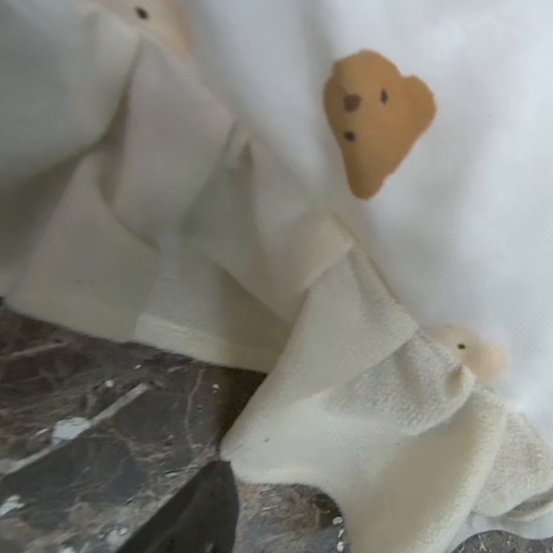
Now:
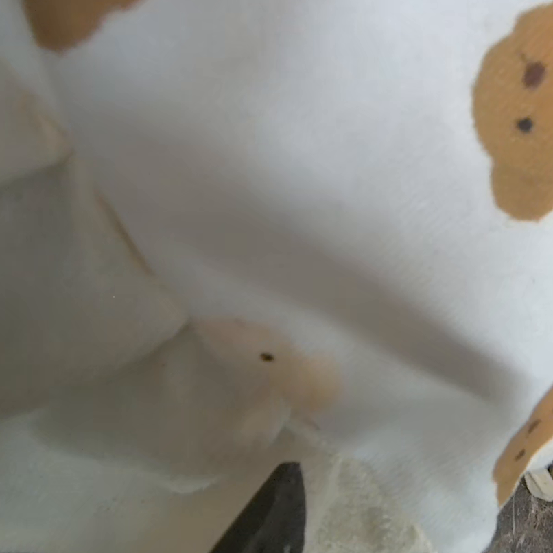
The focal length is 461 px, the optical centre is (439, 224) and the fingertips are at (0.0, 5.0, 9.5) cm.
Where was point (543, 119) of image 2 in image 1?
out of view
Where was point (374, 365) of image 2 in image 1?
[526, 347]
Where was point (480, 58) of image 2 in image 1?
out of view
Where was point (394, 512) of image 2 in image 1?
[543, 446]
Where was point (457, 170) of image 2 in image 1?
out of view
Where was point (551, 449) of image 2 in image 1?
out of view
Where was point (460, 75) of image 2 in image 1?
out of view
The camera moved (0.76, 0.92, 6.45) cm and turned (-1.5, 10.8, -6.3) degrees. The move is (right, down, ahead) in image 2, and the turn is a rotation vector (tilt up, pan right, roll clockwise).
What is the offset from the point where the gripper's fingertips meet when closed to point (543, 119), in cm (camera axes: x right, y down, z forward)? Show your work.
Match in image 1: out of view, so can't triangulate
Estimated depth ~ 9.1 cm
Right of the camera = (x - centre x) * depth / focal length = (543 - 439) * 9.1 / 461 = 2.1 cm
Down from the camera = (y - centre y) * depth / focal length = (119 - 224) * 9.1 / 461 = -2.1 cm
From the fingertips = (right, down, depth) - fingertips = (2.1, -2.1, 9.1) - (0.0, 5.0, 9.5) = (2.1, -7.1, -0.4) cm
Between the fingers? no
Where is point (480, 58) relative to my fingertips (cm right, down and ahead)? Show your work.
Match in image 1: out of view, so can't triangulate
Estimated depth ~ 8.1 cm
Right of the camera ~ 0.7 cm
Down from the camera ~ -2.7 cm
From the fingertips = (right, down, depth) - fingertips = (0.7, -2.7, 8.1) - (0.0, 5.0, 9.5) = (0.7, -7.7, -1.4) cm
Between the fingers? no
